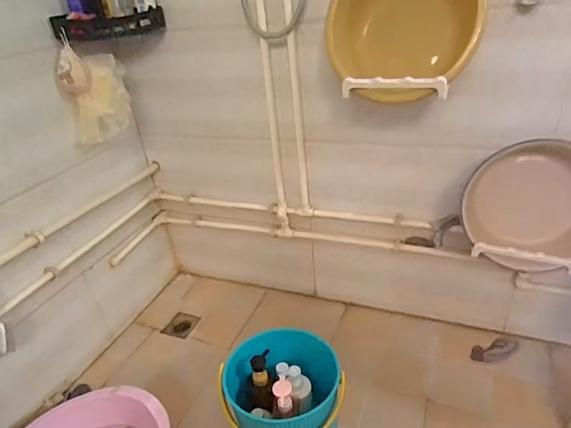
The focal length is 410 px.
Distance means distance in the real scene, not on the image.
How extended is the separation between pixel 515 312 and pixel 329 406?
0.680m

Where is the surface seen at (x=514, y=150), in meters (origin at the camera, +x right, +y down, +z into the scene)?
(0.487, -0.133, 0.892)

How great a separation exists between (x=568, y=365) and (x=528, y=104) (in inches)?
29.02

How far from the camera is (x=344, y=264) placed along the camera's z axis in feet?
4.419

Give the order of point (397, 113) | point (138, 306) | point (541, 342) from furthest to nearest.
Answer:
1. point (138, 306)
2. point (541, 342)
3. point (397, 113)

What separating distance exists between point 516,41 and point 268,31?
1.826 ft

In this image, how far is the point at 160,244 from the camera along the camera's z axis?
153.7 centimetres

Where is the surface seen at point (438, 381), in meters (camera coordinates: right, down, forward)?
(0.437, 0.482, 1.156)

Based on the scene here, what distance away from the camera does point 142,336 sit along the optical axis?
1.370 metres

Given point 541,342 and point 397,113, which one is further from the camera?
point 541,342

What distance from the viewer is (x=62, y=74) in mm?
1076

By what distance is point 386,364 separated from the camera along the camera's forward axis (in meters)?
1.220

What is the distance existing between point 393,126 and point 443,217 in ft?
0.929

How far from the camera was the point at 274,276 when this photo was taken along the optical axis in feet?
4.873

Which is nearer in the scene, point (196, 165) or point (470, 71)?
point (470, 71)

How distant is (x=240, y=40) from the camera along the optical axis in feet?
3.591

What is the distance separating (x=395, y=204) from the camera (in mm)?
1158

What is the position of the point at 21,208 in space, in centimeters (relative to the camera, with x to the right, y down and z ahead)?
(-65.9, -1.3, 102.4)

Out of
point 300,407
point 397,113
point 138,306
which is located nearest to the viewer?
point 300,407

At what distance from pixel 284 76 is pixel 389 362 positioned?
2.879 ft

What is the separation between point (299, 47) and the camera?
104.9cm

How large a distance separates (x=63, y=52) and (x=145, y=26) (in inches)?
8.67

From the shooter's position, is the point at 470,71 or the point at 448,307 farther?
the point at 448,307
